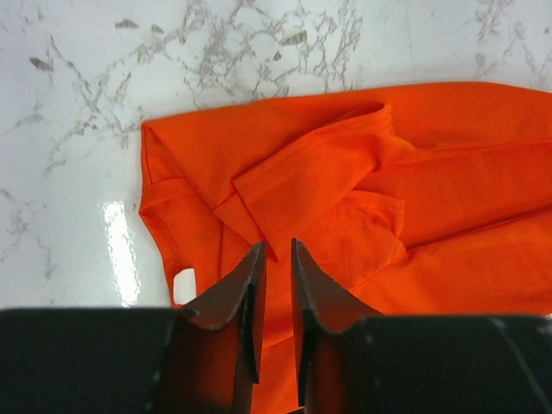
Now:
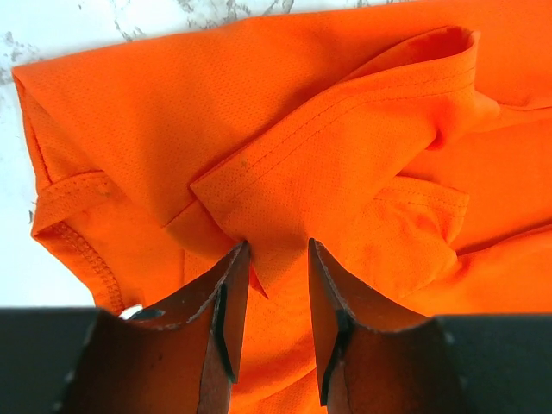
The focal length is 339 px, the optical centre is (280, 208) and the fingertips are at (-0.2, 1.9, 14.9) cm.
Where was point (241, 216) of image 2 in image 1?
[260, 203]
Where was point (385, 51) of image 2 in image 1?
[340, 116]
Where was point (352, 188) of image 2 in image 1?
[327, 191]
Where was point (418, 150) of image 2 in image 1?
[367, 171]
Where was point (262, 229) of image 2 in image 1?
[273, 214]
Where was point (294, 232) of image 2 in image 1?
[292, 218]
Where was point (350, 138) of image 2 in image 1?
[324, 161]
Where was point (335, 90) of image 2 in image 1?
[312, 133]
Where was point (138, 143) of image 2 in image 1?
[204, 160]
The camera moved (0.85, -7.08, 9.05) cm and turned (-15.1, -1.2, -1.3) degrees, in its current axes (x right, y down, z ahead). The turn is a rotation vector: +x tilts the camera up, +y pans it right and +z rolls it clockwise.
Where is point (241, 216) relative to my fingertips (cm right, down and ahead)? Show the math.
Same point in image 1: (260, 203)
Lens distortion: small
Without the rotation = (260, 203) rotated by (15.1, 1.2, 1.3) degrees = (268, 111)
Disparity in y = 111 − 216 = -105 px
Pixels from centre = 111 − 208 = -97 px
Depth = (focal length × move down − pixels from centre × move ahead) / disparity = (339 × (-7.08) − (-97) × 9.05) / (-105) = (-2400.12 − (-877.85)) / (-105) = -1522.27 / (-105) = 14.5 cm
Right of the camera = (x − centre x) × depth / focal length = (241 − 280) × 14.5 / 339 = -1.7 cm
Down from the camera = (y − centre y) × depth / focal length = (216 − 208) × 14.5 / 339 = 0.3 cm
Offset = (right, down, depth) − fingertips = (-1.7, 0.3, 14.5) − (-0.2, 1.9, 14.9) = (-1.5, -1.6, -0.4) cm
Between the fingers? maybe
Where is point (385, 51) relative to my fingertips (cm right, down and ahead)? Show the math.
Same point in image 1: (340, 116)
Lens distortion: small
Without the rotation = (340, 116) rotated by (15.1, 1.2, 1.3) degrees = (358, 11)
Disparity in y = 11 − 51 = -40 px
Pixels from centre = 11 − 208 = -197 px
Depth = (focal length × move down − pixels from centre × move ahead) / disparity = (339 × (-7.08) − (-197) × 9.05) / (-40) = (-2400.12 − (-1782.85)) / (-40) = -617.27 / (-40) = 15.4 cm
Right of the camera ≈ 4.9 cm
Down from the camera ≈ -7.3 cm
Offset = (right, down, depth) − fingertips = (4.9, -7.3, 15.4) − (-0.2, 1.9, 14.9) = (5.1, -9.2, 0.5) cm
Between the fingers? no
